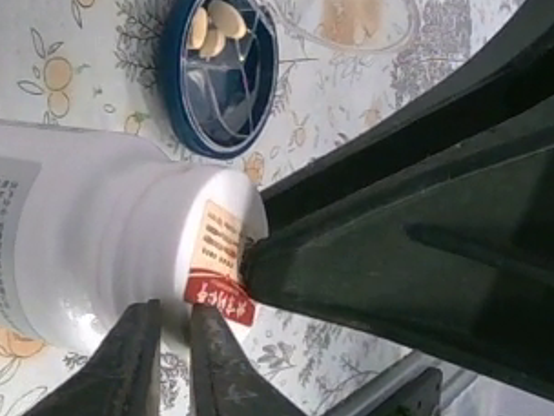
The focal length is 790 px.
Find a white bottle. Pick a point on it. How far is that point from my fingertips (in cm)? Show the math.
Where the fingertips would meet: pixel (170, 319), depth: about 14.9 cm
White bottle: pixel (35, 225), depth: about 15.9 cm
Ahead = object depth - fingertip depth = 15.9 - 14.9 = 1.0 cm
Right of the fingertips: about -2.7 cm
Down from the fingertips: about -1.8 cm
Total distance = sqrt(ahead^2 + right^2 + down^2) = sqrt(1.0^2 + (-2.7)^2 + (-1.8)^2) = 3.4 cm
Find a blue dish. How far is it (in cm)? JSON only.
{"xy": [219, 92], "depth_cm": 31.9}
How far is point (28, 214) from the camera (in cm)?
16.0
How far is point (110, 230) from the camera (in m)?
0.152
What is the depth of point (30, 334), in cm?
17.4
